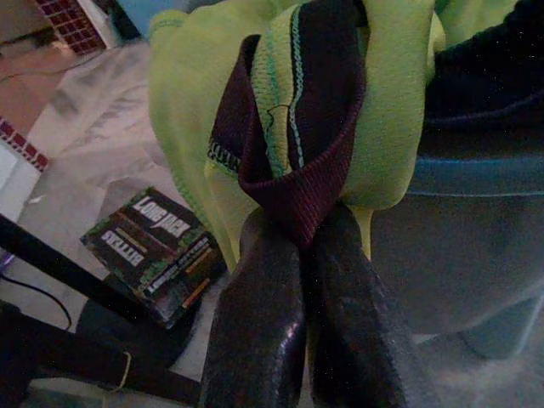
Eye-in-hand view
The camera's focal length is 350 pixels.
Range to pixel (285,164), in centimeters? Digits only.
7.6
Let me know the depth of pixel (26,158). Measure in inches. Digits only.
43.3
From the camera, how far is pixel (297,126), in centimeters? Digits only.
7.6
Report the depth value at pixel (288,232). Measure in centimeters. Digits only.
7.0
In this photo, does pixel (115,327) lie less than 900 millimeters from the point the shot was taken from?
yes
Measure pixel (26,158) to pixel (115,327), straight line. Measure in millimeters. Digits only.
733
